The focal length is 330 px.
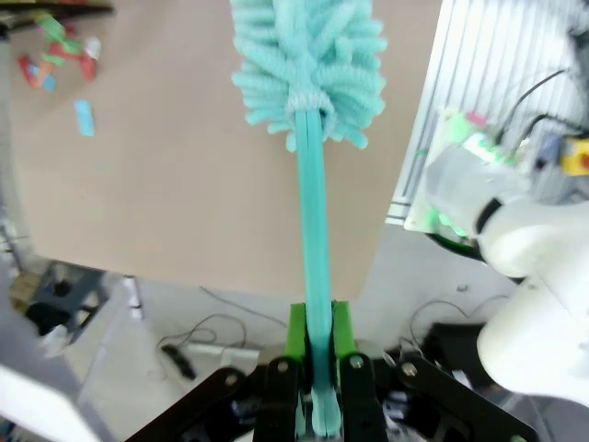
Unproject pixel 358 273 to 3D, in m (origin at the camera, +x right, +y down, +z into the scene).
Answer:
(0.092, 0.071, 0.508)

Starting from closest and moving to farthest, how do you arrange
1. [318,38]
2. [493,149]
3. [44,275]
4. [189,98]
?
[318,38], [189,98], [493,149], [44,275]

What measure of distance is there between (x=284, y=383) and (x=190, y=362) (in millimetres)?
2154

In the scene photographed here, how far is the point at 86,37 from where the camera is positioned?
0.317m

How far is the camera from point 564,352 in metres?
0.246

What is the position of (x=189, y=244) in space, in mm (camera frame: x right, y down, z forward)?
(-163, 26, 479)

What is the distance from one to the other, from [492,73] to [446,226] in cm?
30.3

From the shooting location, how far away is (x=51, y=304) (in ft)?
4.114

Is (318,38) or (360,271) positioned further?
(360,271)

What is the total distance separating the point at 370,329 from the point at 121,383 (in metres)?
1.962

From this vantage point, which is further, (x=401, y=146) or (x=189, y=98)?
(x=401, y=146)

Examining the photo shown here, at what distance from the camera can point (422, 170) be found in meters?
0.568

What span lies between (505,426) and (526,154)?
64.1cm

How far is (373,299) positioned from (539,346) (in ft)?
4.712

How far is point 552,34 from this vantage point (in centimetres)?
42.1

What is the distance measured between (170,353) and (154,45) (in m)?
1.963

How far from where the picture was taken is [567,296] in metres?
0.251

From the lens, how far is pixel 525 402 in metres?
2.368

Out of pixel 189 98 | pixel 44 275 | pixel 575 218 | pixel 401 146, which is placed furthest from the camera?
pixel 44 275

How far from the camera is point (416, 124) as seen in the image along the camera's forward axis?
1.734ft

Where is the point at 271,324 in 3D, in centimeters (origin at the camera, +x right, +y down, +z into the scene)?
(-15.1, 53.4, 177.5)

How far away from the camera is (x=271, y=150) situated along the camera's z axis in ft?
1.344
